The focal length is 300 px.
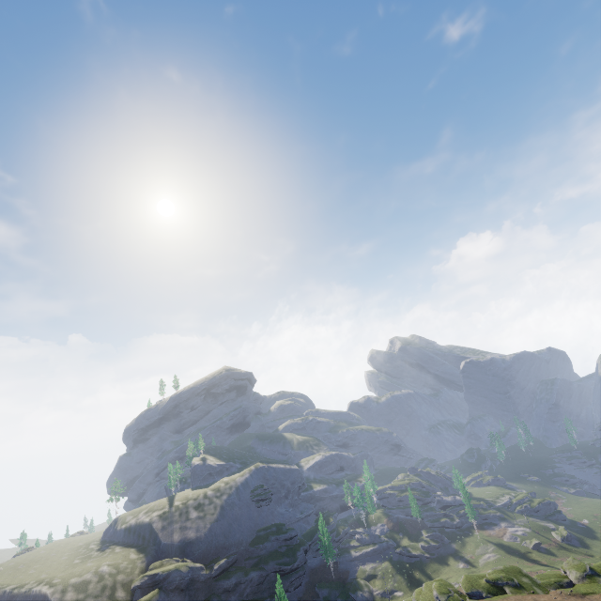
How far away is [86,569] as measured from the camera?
7425cm

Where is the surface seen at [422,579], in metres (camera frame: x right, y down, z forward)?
(31.72, 72.86, 78.38)

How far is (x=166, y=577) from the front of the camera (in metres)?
69.0

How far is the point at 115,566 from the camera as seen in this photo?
244 feet

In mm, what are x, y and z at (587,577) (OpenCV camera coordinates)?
(41410, 40054, 43375)

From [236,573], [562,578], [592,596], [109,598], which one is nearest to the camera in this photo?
[592,596]

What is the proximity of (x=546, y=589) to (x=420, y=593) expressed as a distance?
17.3m

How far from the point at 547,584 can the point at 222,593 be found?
69594mm

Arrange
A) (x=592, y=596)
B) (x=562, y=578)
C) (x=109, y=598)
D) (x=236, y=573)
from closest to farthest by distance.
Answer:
(x=592, y=596), (x=562, y=578), (x=109, y=598), (x=236, y=573)

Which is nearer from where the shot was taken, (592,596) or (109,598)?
(592,596)

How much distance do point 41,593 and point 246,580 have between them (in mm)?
45620

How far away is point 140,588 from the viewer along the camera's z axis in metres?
67.9

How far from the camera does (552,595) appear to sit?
134ft

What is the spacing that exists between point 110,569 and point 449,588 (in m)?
78.0

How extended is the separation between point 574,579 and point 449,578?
42892 mm

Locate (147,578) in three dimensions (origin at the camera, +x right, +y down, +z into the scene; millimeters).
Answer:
(-35198, 64222, 69312)

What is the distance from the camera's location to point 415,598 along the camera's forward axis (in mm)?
46281

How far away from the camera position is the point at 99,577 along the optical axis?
71188 mm

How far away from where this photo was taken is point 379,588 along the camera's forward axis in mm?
79125

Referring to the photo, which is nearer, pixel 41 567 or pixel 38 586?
pixel 38 586

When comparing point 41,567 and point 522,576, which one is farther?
point 41,567

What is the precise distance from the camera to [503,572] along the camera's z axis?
4469 centimetres

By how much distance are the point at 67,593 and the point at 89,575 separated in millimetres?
4806
